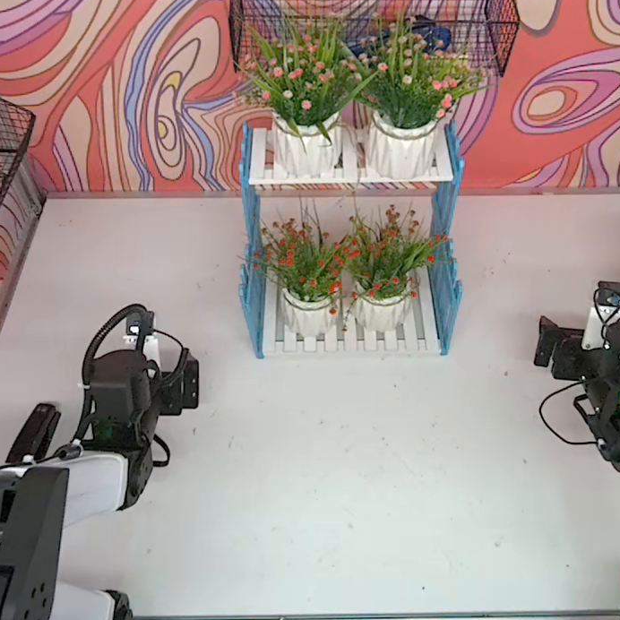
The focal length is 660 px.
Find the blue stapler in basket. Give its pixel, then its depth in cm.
(432, 34), 87.3 cm
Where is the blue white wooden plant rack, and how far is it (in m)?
(357, 259), 0.928 m
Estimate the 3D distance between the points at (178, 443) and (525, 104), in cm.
79.0
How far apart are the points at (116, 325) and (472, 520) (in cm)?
52.3
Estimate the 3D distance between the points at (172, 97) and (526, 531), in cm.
85.3
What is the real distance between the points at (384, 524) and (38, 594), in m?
0.499
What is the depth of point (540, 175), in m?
1.254
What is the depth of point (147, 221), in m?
1.234
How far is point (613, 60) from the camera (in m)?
1.062
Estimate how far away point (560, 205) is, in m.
1.245
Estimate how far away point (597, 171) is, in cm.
124.6
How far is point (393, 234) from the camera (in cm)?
95.2
